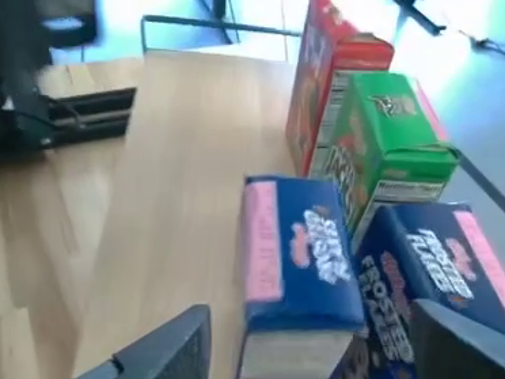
- If the green cereal box located at 391,160 were knocked straight sideways toward the closer of the photo's left and right edges, which edge would it head for, left or right?
- right
- Is the pixel column number of the green cereal box located at 391,160 lower than that of the image's centre column?
- no
